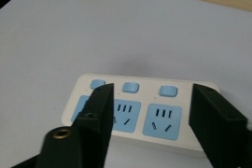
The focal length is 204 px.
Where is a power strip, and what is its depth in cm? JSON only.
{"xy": [145, 112], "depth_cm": 20.6}
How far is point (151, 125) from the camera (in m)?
0.197
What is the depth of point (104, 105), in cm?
8.3
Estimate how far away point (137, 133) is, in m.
0.197
